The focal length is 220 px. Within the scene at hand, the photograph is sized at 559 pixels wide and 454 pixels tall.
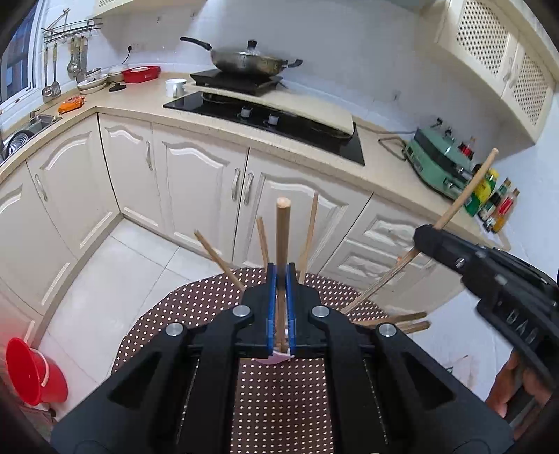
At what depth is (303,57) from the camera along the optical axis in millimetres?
826

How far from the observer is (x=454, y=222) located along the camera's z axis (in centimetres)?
56.9

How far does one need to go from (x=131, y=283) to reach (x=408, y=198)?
125.5 cm

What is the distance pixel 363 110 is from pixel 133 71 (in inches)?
52.54

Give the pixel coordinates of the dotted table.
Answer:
(280,402)

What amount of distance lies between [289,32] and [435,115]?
83.6 cm

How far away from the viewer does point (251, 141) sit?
0.586 m

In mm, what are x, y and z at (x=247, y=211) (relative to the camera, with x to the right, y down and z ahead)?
(-122, -16, 783)

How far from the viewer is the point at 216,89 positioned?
62.2cm

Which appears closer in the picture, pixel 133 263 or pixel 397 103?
pixel 397 103

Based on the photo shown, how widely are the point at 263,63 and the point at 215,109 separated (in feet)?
0.773

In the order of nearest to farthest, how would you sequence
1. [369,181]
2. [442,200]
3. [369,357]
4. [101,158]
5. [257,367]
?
[369,357] < [257,367] < [369,181] < [442,200] < [101,158]

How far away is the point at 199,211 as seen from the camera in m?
0.854

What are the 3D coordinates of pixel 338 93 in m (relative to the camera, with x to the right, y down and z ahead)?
(0.282, -0.603, 0.908)

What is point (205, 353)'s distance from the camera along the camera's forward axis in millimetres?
54

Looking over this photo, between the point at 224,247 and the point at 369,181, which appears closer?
the point at 369,181

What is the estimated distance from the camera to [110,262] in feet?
2.944

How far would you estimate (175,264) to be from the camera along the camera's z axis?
3.368 feet
